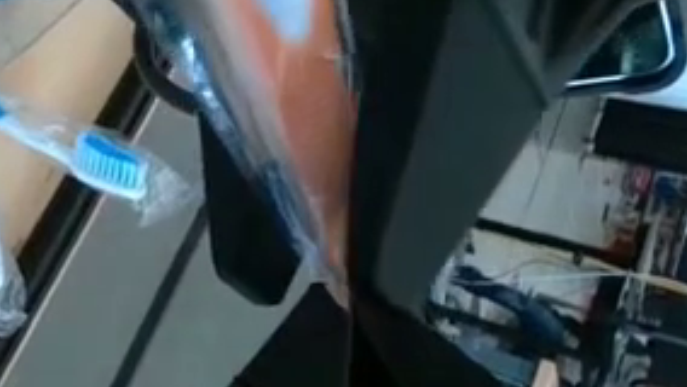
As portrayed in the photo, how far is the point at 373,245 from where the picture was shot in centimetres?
9.8

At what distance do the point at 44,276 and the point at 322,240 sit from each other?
0.416 meters

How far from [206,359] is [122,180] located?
7.514ft

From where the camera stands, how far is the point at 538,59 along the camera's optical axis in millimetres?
99

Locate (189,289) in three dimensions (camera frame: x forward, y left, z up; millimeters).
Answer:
(2297, 458, -283)

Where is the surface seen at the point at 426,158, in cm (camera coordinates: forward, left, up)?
(9.2, -0.9, 0.4)

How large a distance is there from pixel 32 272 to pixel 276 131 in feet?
1.349

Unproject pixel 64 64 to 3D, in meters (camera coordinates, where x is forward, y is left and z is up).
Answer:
(0.469, 0.173, 0.080)

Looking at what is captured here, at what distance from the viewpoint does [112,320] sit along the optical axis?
199.7 cm

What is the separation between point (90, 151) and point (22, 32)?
0.466ft

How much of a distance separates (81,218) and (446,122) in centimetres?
44.2

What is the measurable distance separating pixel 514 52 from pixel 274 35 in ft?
0.102

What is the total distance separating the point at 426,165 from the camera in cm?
9.3

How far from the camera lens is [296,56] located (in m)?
0.106

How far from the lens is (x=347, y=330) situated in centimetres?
9.0

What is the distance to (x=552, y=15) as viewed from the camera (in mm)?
102

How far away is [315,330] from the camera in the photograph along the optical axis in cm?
8.9

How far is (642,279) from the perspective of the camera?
366.2 cm
